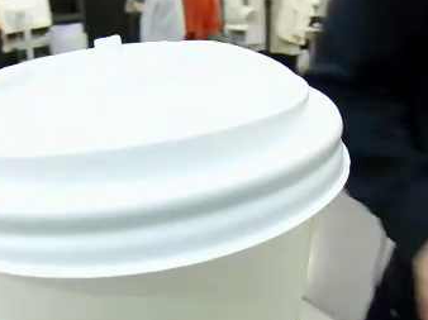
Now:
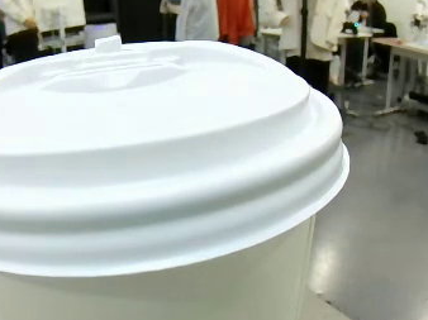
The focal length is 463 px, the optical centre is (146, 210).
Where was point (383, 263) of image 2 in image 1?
[356, 256]
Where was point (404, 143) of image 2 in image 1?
hidden
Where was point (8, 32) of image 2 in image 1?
out of view
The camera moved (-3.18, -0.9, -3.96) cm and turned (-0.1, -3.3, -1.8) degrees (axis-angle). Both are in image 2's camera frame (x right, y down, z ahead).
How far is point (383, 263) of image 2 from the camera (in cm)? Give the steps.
In image 1: (356, 256)
Lens distortion: too large to triangulate
Depth ≈ 214.6 cm
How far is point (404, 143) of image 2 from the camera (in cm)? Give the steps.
In image 1: hidden, so can't triangulate
Depth ≈ 361.3 cm
